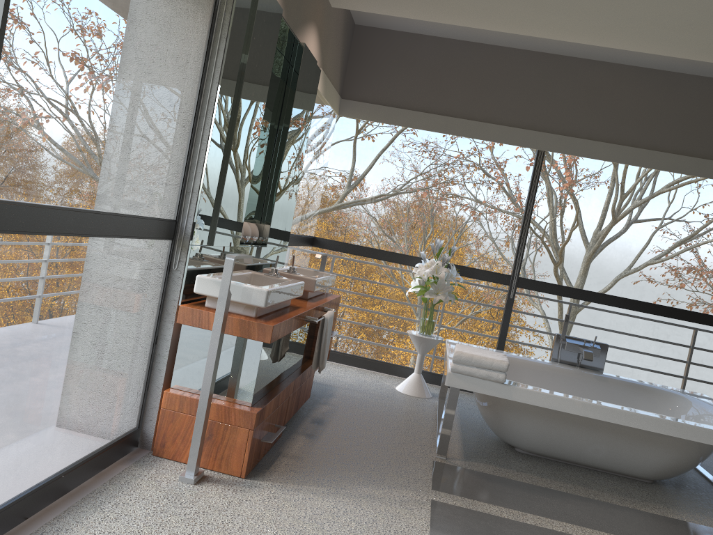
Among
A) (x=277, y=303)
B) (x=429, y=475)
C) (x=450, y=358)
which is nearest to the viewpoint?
(x=277, y=303)

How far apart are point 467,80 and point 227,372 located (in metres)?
3.61

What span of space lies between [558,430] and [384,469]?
3.90ft

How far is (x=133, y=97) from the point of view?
17.8 feet

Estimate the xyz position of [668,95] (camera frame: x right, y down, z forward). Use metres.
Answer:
(2.59, -1.37, 5.13)

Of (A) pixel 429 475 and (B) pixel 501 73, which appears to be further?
(B) pixel 501 73

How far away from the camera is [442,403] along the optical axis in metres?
4.77

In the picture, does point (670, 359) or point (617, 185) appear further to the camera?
point (617, 185)

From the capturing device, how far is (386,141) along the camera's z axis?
7731mm

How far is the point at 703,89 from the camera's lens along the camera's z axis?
509 centimetres

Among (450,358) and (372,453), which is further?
(450,358)

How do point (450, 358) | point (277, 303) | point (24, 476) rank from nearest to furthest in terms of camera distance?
point (277, 303) < point (450, 358) < point (24, 476)

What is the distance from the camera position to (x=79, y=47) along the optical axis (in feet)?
10.7

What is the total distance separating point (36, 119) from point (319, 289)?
8.79 metres

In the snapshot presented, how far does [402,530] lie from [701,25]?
331cm

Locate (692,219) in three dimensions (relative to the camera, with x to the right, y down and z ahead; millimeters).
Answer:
(3698, -457, 6796)

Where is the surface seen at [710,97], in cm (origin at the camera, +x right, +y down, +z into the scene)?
(292, -135, 509)

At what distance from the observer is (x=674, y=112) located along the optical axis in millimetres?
5128

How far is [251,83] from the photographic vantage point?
3.15 m

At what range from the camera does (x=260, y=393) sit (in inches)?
116

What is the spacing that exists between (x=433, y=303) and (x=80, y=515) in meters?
3.10

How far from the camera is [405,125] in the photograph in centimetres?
542

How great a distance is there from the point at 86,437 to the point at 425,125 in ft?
12.2
